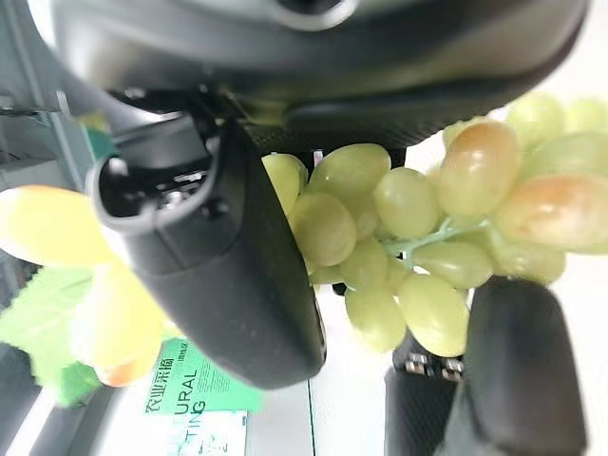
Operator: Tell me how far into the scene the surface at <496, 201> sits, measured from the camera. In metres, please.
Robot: 0.078
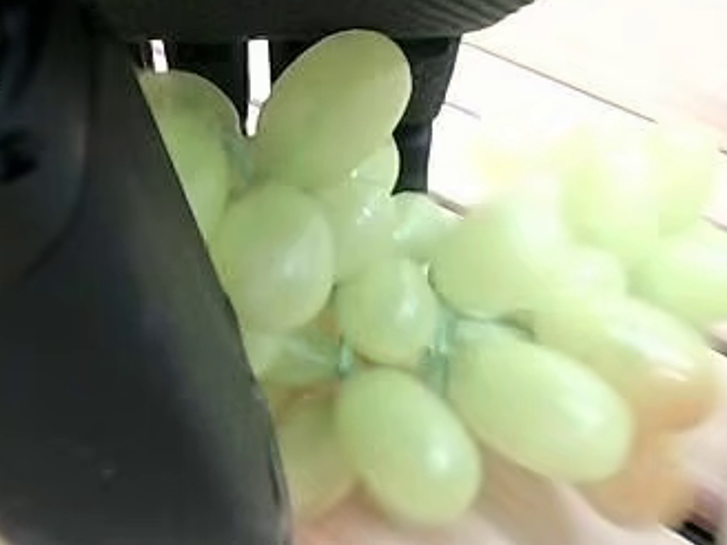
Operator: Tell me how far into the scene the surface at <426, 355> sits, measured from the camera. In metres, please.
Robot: 0.125
